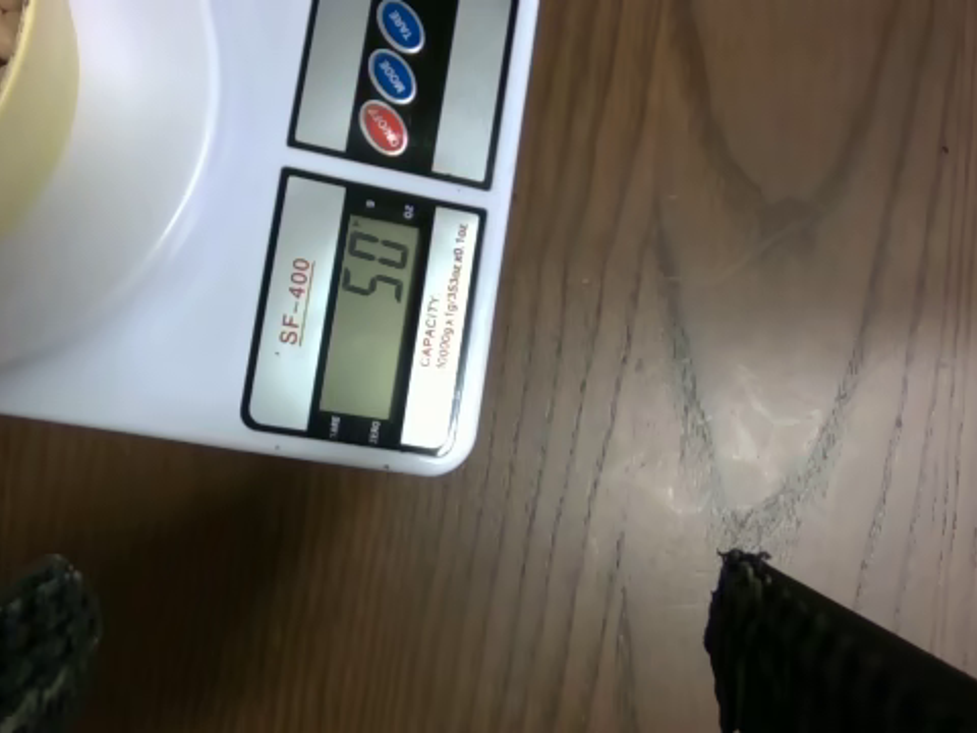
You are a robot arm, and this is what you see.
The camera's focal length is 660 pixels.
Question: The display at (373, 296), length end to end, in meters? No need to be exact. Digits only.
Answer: 0.05

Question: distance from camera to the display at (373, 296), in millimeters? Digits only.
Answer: 175

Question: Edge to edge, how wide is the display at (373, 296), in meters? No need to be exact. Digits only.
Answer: 0.02

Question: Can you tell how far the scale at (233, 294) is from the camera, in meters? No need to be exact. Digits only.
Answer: 0.17

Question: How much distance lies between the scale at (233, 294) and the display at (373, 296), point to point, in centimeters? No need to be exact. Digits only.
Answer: 4

